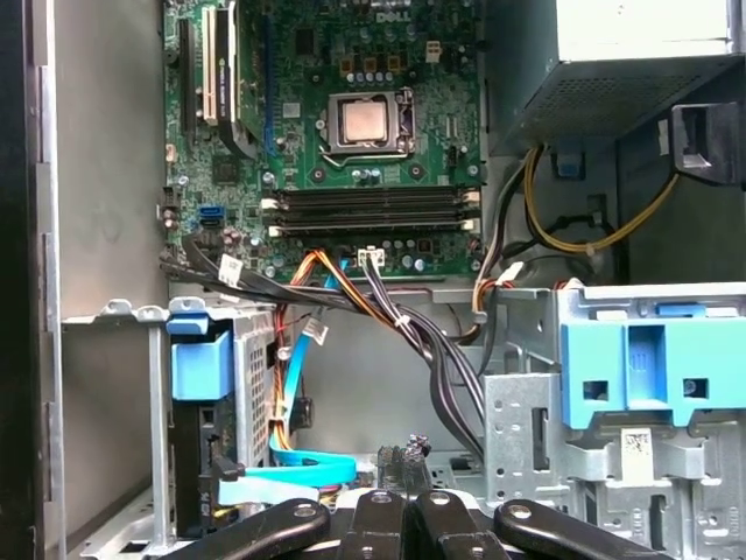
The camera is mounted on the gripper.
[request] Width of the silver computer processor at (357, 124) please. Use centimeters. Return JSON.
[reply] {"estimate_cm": 4.8}
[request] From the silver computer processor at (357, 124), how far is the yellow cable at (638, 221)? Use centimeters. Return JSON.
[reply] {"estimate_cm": 20.7}
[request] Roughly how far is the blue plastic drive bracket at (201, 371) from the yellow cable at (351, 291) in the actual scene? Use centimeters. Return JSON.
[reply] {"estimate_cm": 11.5}
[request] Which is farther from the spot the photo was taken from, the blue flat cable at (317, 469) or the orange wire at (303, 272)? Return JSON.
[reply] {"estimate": "orange wire"}
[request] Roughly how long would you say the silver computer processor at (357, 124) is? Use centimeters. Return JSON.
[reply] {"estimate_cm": 7.1}
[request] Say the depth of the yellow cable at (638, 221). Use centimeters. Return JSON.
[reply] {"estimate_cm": 28.8}
